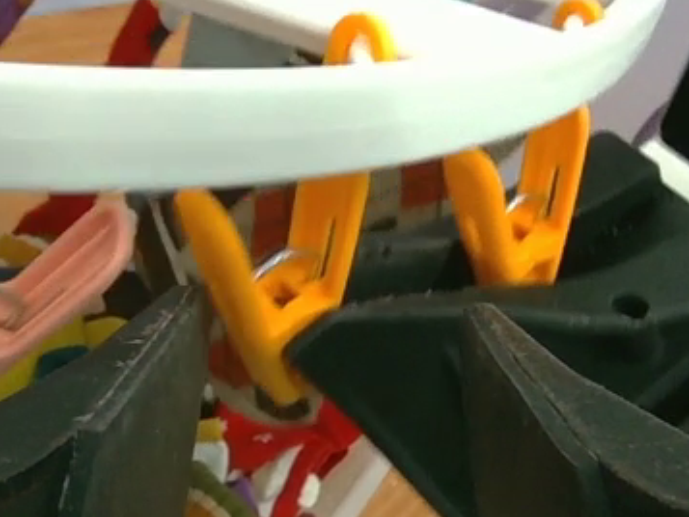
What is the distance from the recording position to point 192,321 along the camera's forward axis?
0.14m

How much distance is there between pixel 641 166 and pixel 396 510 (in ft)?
1.74

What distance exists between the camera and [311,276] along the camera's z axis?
165mm

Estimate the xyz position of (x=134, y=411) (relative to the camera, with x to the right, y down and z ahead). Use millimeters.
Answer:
(-25, 18, 100)

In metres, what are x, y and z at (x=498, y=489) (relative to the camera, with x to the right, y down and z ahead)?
(0.021, 0.031, 0.114)

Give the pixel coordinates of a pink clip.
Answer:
(4, 307)

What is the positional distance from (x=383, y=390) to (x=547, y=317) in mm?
39

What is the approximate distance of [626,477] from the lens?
0.239 feet

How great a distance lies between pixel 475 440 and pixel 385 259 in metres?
0.06

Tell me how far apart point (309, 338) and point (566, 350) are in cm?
5.9

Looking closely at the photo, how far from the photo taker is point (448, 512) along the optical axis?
7.69 inches

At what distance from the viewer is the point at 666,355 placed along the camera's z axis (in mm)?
191

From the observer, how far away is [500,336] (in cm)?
12.2

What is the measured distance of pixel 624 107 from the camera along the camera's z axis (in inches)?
32.94

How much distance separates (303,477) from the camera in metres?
0.55
